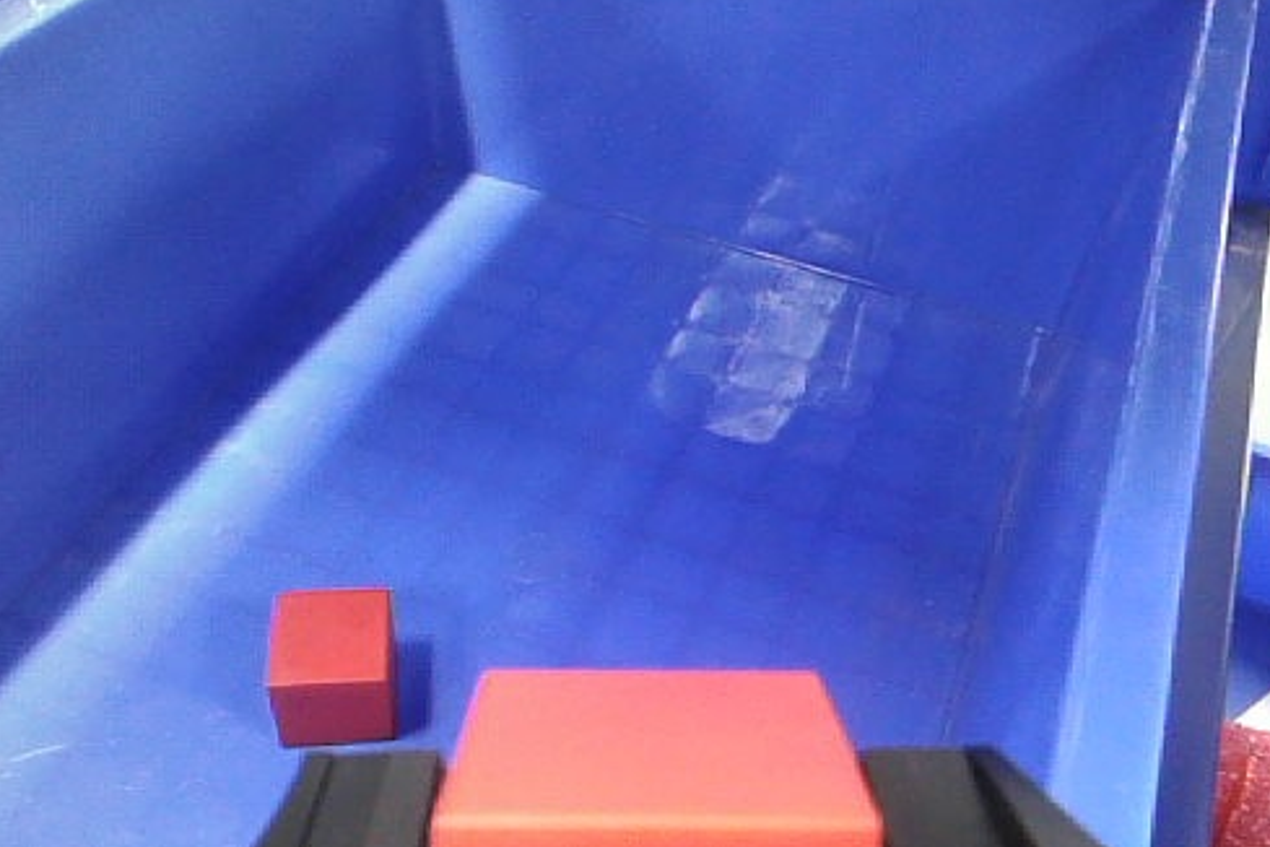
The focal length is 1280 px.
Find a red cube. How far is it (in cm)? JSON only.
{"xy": [328, 635], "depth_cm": 39.2}
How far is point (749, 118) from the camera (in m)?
0.564
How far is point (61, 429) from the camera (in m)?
0.436
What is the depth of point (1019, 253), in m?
0.556
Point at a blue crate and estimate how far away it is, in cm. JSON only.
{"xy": [676, 287], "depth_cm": 58.7}
